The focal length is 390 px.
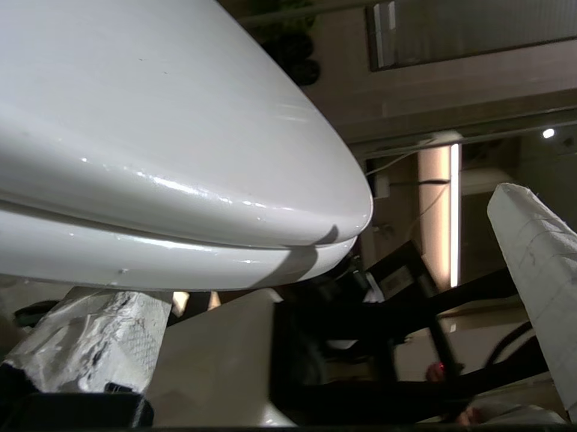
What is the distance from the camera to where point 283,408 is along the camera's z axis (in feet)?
0.90

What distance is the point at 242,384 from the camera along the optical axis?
292mm

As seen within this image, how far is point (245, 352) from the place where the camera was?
0.31 metres

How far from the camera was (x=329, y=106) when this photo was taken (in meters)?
1.71

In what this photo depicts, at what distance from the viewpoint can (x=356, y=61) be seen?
1650 mm

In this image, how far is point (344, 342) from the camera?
33.5 centimetres

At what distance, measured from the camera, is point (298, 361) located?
300mm

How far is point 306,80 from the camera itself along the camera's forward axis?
1701mm

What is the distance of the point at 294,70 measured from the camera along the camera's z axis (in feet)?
5.52
